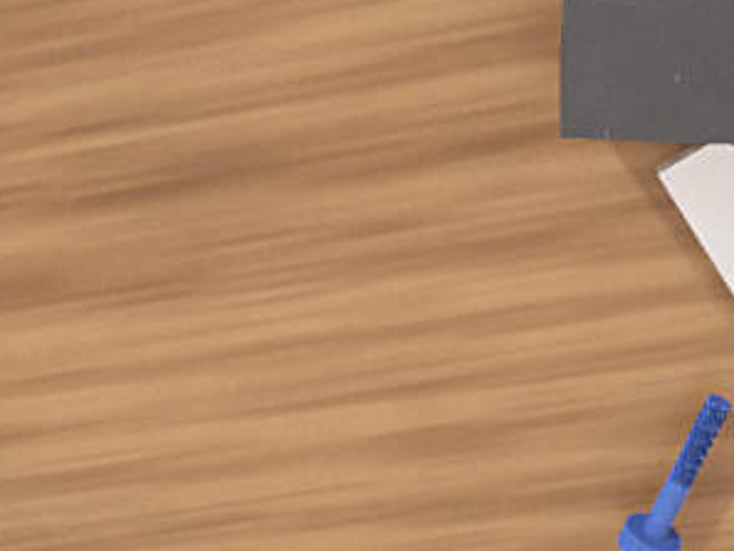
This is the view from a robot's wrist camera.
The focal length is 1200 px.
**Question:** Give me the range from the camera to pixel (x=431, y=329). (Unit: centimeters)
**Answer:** 27.8cm

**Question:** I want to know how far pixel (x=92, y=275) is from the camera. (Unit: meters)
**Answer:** 0.284m

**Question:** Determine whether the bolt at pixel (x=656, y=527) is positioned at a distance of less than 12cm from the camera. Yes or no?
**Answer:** no

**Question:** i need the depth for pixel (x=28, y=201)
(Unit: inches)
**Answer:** 11.0in

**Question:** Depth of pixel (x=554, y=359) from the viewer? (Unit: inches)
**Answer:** 10.9in

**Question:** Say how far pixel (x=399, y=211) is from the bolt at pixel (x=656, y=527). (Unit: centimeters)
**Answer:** 9.7cm

